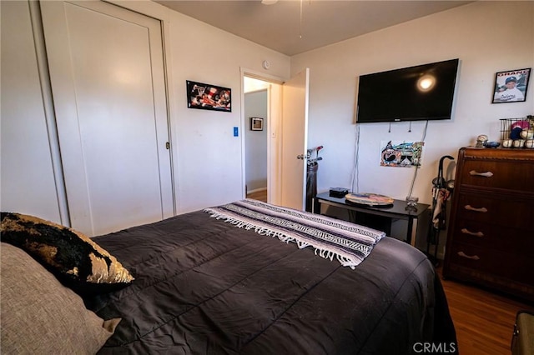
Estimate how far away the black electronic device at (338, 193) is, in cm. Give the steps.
Edge pixels: (328, 191), (348, 192)
True size ≈ 23.7 cm
Size in pixels = √((348 - 328)² + (192 - 191)²) = 20 px
Focal length ≈ 240 px
Distance from the camera = focal length · true size / size in pixels = 240 · 23.7 / 20 = 284.4 cm
